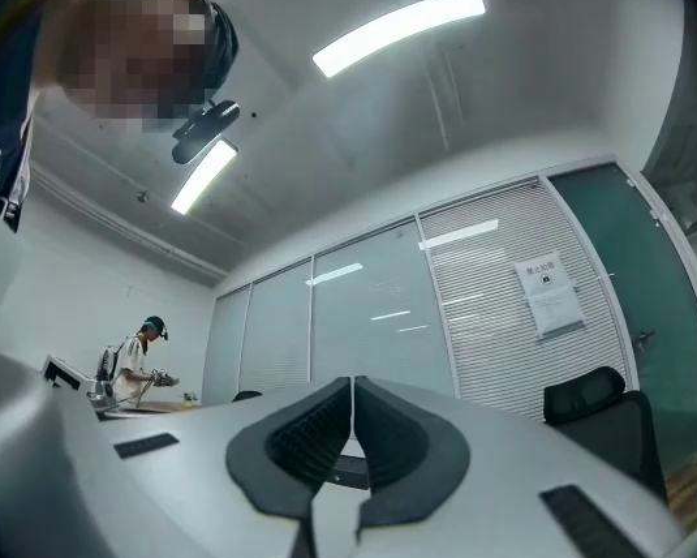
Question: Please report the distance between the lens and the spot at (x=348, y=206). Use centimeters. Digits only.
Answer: 201

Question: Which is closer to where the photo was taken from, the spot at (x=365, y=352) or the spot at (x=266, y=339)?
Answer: spot at (x=365, y=352)

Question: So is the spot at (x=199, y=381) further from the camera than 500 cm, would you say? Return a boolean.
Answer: false

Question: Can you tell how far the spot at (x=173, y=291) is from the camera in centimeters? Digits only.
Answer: 244

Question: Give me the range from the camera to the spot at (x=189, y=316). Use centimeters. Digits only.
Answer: 252

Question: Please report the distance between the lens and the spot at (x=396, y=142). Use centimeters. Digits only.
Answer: 204

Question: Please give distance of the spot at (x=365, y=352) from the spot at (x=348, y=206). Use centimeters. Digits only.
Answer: 146

